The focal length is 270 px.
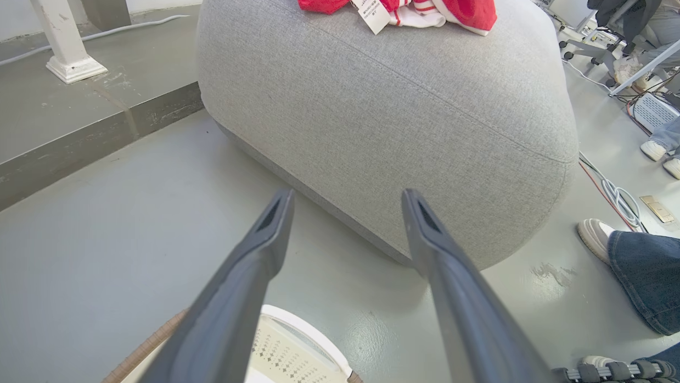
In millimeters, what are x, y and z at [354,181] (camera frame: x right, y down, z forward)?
(20, -15, 357)

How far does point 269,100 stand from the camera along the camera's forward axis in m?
0.350

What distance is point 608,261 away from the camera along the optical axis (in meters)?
0.675

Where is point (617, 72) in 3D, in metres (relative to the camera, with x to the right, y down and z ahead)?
(2.218, -0.945, 1.993)

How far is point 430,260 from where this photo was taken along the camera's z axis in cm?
8.1

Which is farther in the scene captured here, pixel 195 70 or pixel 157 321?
pixel 195 70

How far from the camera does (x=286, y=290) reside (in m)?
0.425

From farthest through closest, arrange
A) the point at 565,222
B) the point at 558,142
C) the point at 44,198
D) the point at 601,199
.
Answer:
1. the point at 601,199
2. the point at 565,222
3. the point at 44,198
4. the point at 558,142

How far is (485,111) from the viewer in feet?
0.898

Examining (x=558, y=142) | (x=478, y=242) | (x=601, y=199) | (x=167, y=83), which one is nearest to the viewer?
(x=558, y=142)

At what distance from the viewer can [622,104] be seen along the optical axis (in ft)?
6.078

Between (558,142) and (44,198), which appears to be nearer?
(558,142)

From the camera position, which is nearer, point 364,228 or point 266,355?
point 266,355

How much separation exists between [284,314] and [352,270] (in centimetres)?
23.5

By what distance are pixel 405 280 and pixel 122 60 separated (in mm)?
717

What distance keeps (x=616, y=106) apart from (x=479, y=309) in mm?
2611

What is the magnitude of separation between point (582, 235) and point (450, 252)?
0.906 m

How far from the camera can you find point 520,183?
0.278m

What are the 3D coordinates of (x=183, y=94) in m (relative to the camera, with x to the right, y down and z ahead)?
(-0.323, -0.199, 0.535)

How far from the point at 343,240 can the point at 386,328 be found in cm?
16.4

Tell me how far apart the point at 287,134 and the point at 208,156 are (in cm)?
25.2

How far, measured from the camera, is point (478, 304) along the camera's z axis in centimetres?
6.4

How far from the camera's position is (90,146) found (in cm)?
43.1
